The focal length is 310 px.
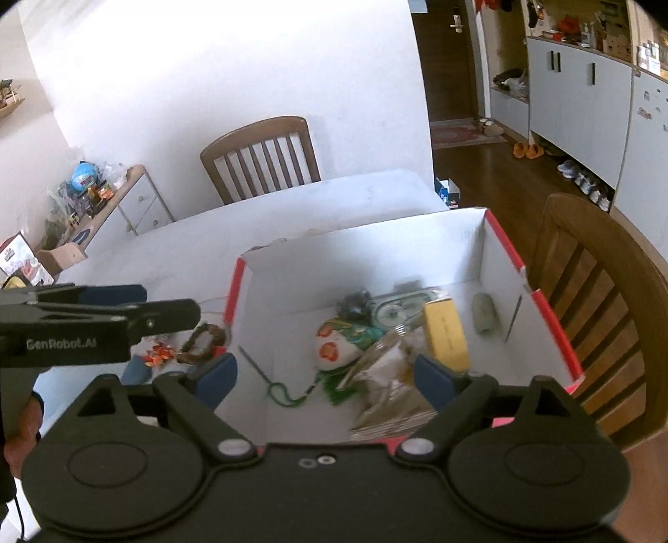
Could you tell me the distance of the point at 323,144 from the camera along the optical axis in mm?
1245

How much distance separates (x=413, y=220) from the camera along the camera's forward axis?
310 millimetres

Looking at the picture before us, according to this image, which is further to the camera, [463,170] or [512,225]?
[463,170]

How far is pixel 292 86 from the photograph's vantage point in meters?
1.050

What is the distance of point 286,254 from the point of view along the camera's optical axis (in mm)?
337

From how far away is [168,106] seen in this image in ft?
3.360

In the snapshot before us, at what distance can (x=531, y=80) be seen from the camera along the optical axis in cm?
155.7

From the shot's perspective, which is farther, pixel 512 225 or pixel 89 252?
pixel 512 225

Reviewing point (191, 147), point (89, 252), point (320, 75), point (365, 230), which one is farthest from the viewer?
point (191, 147)

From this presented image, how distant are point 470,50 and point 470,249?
294.8 cm

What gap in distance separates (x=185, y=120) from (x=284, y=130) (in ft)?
1.450

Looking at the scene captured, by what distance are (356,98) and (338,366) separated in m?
1.175

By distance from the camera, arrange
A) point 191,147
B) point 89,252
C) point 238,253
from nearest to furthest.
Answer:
1. point 238,253
2. point 89,252
3. point 191,147

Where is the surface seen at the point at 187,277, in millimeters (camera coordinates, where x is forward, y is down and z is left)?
(531, -16, 259)

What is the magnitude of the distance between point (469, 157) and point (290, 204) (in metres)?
2.088

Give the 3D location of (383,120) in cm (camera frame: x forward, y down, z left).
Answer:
(118.1, -70.8, -23.7)

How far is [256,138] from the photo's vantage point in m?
1.123

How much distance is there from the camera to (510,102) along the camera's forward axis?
6.473 ft

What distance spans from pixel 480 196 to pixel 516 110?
1.129 metres

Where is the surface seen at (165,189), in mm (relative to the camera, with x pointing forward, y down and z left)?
(1294, -460, 778)

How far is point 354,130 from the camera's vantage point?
3.965 feet

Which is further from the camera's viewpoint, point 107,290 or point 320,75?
point 320,75

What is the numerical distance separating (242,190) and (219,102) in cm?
40.8
